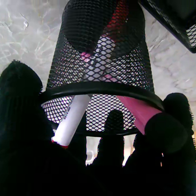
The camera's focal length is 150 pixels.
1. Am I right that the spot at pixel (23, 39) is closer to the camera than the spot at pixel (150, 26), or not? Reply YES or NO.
NO.
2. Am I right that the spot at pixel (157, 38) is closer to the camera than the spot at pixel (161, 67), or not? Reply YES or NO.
YES.
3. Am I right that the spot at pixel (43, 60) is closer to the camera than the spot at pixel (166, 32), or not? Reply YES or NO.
NO.
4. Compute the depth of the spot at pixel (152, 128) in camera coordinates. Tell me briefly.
Roughly 7.3cm.
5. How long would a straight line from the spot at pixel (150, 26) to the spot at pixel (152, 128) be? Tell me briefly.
Best guess: 11.7cm.
